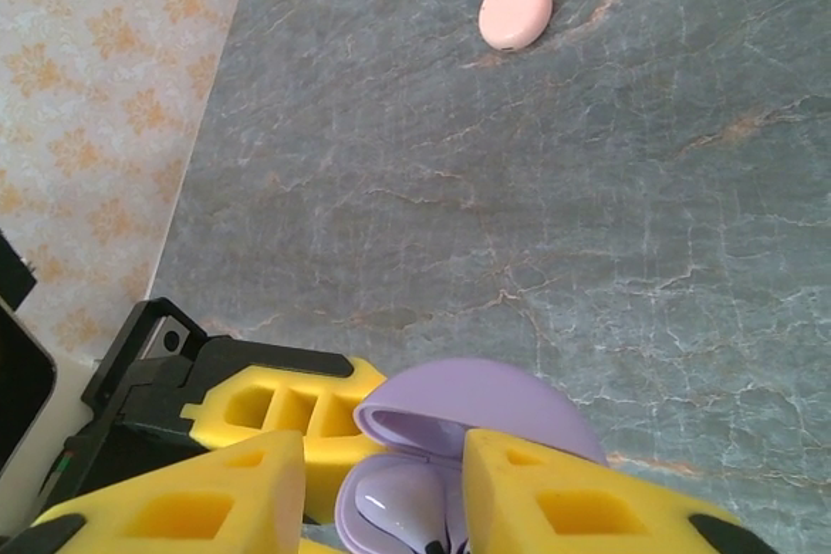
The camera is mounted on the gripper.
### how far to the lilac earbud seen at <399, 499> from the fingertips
1.4 cm.

